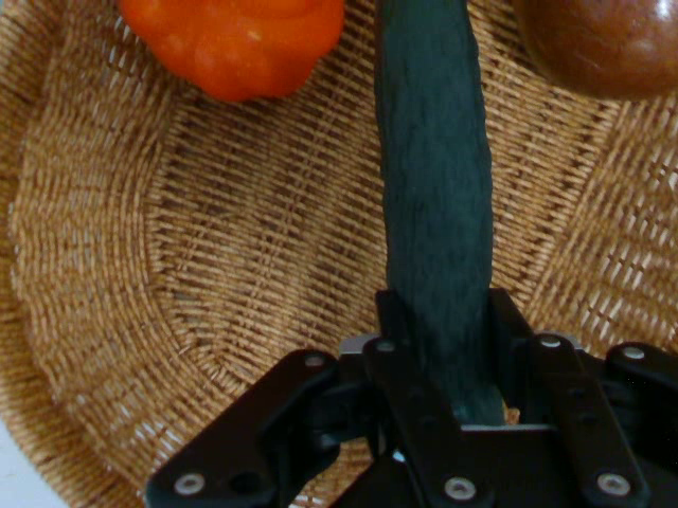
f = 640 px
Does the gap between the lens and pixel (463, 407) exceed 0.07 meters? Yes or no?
yes

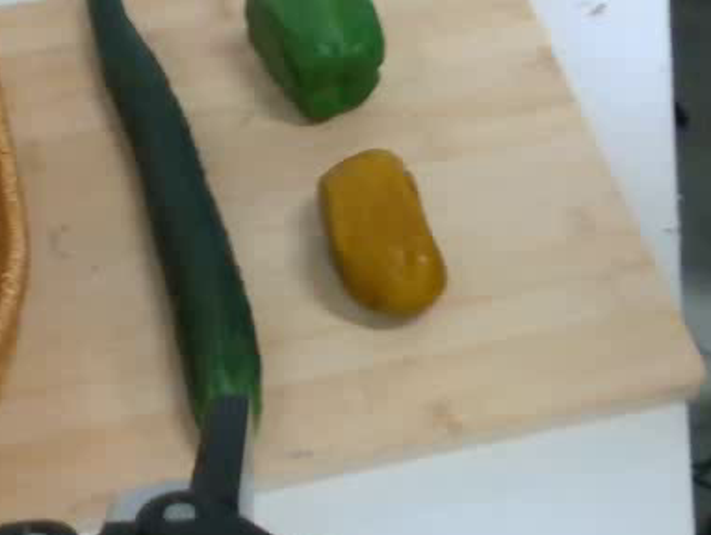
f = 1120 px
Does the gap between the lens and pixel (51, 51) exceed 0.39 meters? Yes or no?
yes

